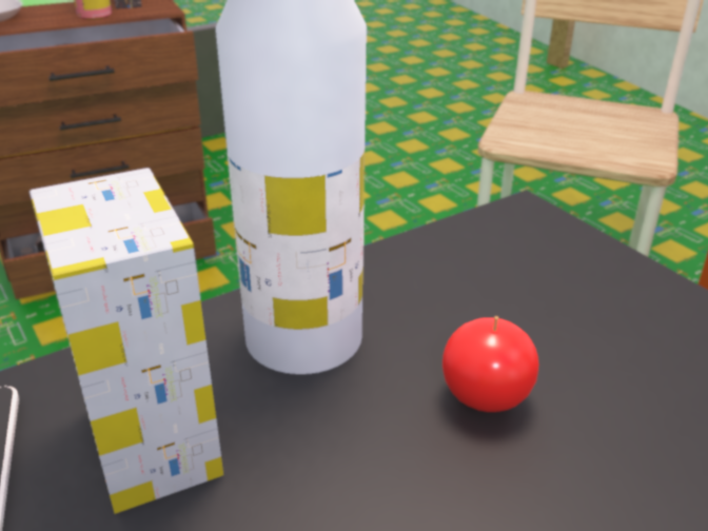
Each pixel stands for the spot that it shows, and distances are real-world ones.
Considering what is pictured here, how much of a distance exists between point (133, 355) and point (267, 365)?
166mm

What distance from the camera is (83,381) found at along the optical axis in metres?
0.376

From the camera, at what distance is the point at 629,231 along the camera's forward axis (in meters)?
2.310

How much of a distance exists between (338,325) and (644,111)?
1.644 m

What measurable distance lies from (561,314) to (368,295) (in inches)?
6.09

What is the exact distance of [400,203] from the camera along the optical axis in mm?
2450

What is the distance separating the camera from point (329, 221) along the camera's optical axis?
470 mm

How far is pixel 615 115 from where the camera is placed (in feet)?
6.193

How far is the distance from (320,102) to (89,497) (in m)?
0.267

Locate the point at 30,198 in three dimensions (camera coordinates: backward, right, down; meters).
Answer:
(-1.881, -0.811, -0.168)

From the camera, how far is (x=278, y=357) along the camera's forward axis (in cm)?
52.8

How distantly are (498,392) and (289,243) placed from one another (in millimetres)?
162

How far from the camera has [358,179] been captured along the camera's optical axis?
477 mm

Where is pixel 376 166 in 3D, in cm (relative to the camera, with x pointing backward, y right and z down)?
(-267.9, 8.1, -35.3)

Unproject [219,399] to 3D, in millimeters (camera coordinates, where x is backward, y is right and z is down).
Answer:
(-510, -91, 91)

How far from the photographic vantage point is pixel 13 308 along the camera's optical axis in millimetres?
1963

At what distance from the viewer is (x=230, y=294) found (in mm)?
613

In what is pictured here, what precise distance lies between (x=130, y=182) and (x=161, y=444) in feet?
0.481
